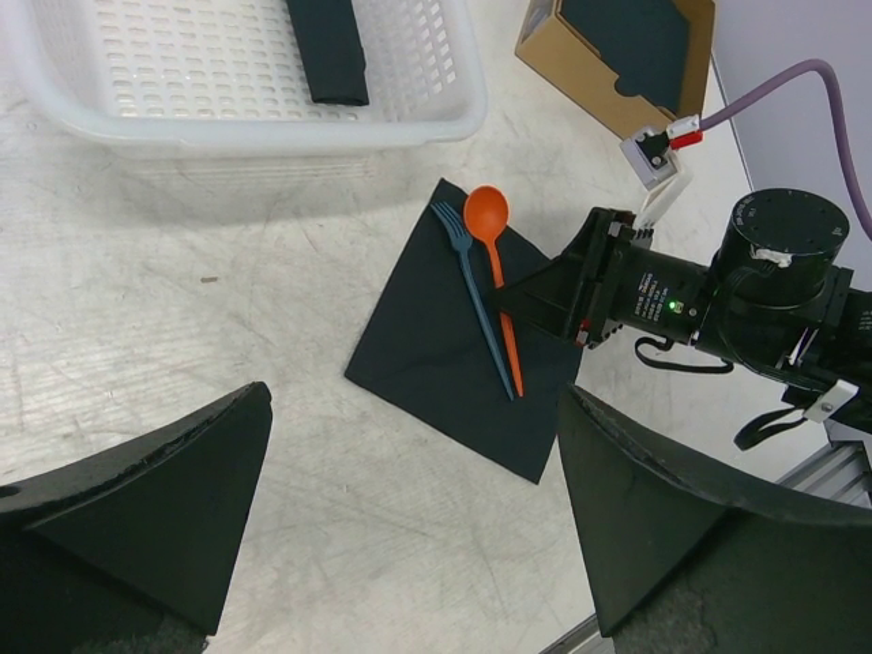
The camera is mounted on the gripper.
[request] Which side edge of the frame is the white perforated basket near (153, 78) farthest from: left or right?
[reply] right
[request] If this photo were flipped horizontally, which side would the white perforated basket near (153, 78) be on, left or right?
[reply] right
